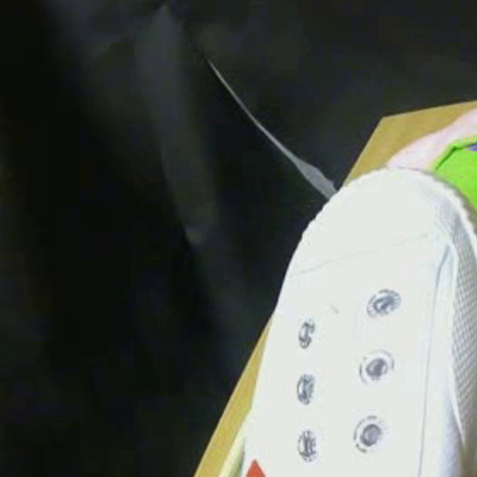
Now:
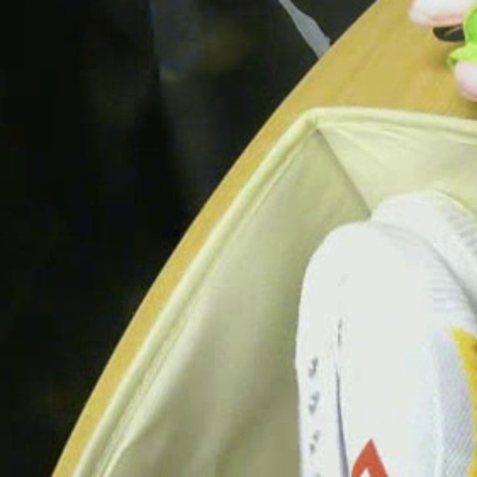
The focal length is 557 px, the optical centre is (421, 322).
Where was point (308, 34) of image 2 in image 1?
[315, 182]
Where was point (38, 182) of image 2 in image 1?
[94, 339]
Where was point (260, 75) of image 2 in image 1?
[276, 233]
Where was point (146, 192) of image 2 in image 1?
[193, 341]
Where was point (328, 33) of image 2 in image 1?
[332, 179]
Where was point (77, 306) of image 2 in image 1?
[145, 447]
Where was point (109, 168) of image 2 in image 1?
[156, 322]
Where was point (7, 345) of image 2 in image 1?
out of view
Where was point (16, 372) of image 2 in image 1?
out of view
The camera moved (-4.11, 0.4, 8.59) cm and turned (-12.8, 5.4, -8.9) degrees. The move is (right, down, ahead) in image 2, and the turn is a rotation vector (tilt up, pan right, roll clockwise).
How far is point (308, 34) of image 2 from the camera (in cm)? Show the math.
Same point in image 1: (315, 182)
Lens distortion: too large to triangulate
Depth by eye ≈ 98.7 cm
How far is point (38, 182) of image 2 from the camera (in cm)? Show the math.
Same point in image 1: (94, 339)
Lens distortion: too large to triangulate
Depth by eye ≈ 66.8 cm
